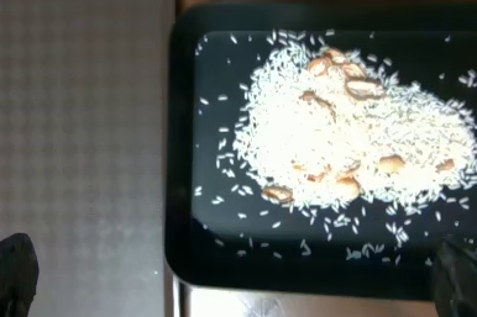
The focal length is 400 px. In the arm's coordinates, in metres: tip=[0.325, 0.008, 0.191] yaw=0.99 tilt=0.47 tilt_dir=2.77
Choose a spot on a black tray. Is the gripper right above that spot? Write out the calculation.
Black tray: pixel (447, 40)
Where the gripper would land: (258, 182)
Error right in the image ≈ 0.132 m
Error up in the image ≈ 0.102 m
Image right, in the arm's axes = (cos(yaw), sin(yaw)) = (cos(0.99), sin(0.99)) = (0.549, 0.836)
Image up, in the arm's axes = (-sin(yaw), cos(yaw)) = (-0.836, 0.549)
Move = error right × image right + error up × image up = 0.132 × (0.549, 0.836) + 0.102 × (-0.836, 0.549) = (-0.013, 0.166) m
Goal = tip + move = (0.325, 0.008) + (-0.013, 0.166) = (0.312, 0.174) m
Distance to move = √((-0.013)² + 0.166²) = 0.167 m
Lined up (within 0.02 m)? 0.167 ≥ 0.02, so no
